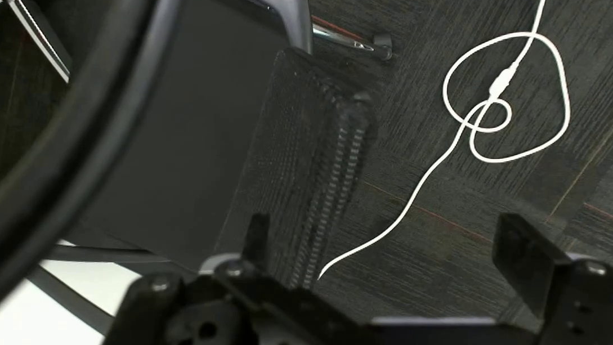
<question>So which is further, point <299, 97> or point <219, 309>?</question>
<answer>point <299, 97></answer>
<question>What's the z-distance of point <528, 116> from the camera in m? Digits only.</question>
<answer>1.072</answer>
<question>Depth to point <457, 313>, please. In m, please. Digits only.</question>
<answer>1.286</answer>
<question>Range to point <237, 2> in m? Digits only.</question>
<answer>0.620</answer>
